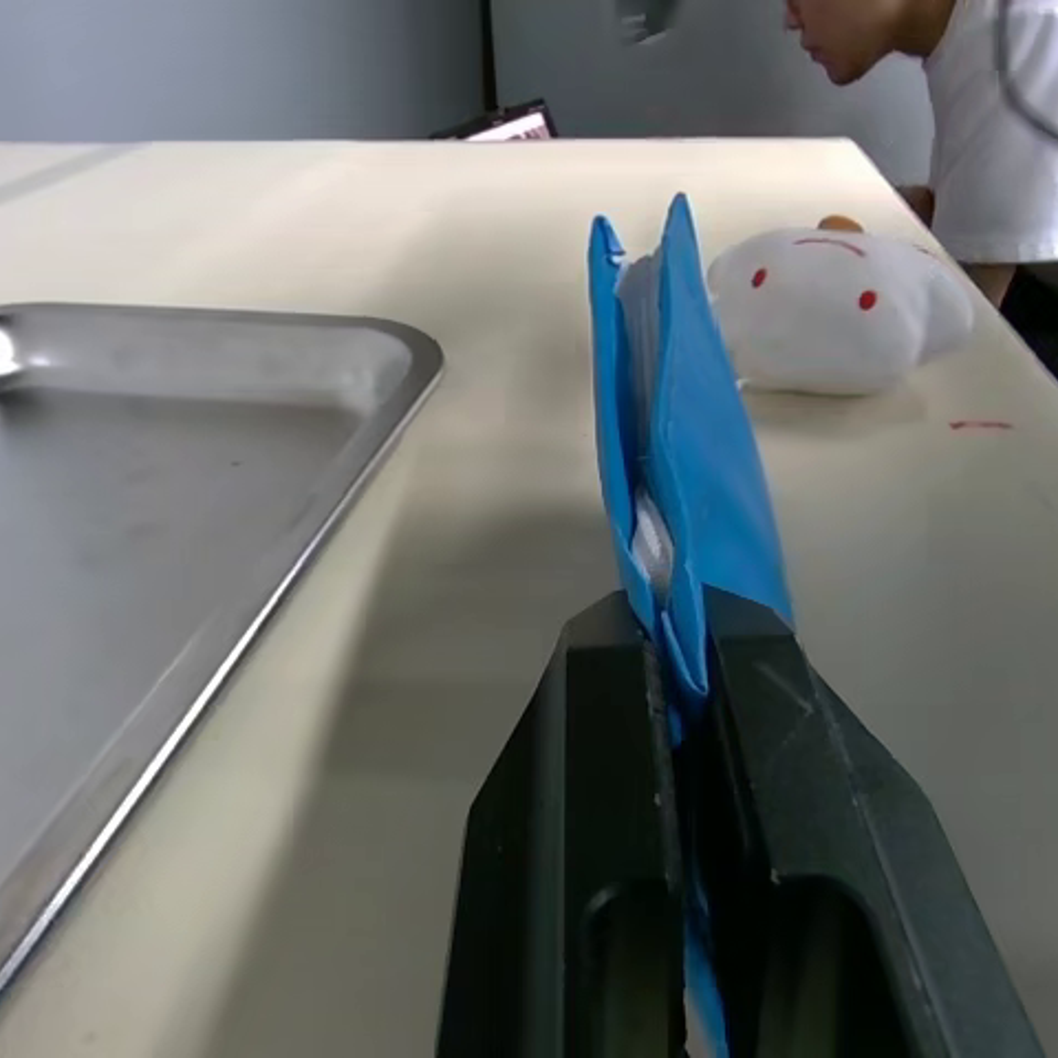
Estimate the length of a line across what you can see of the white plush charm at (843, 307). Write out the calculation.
Physical size ≈ 5.8 cm
Opposite edges: (824, 220), (863, 392)
Apparent size = √((863 − 824)² + (392 − 220)²) = 176 px
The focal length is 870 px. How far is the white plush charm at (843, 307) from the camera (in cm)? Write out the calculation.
Depth = focal length × physical size ÷ apparent size = 870 × 5.8 ÷ 176 = 28.7 cm
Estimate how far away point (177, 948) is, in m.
0.138
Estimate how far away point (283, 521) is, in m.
0.242
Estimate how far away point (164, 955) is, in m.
0.137
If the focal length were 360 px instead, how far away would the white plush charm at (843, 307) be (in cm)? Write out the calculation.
Depth = focal length × physical size ÷ apparent size = 360 × 5.8 ÷ 176 = 11.9 cm
